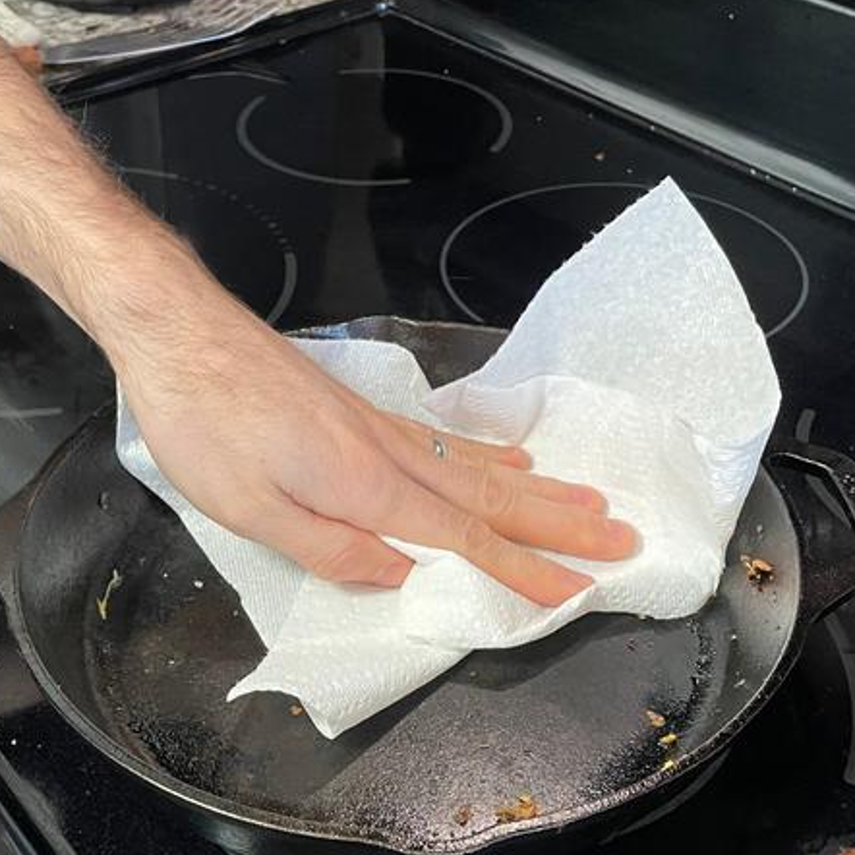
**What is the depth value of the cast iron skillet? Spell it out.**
sixty-four centimetres

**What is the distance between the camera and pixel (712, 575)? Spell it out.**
sixty-seven centimetres

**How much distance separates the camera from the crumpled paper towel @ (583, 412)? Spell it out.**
seventy-two centimetres

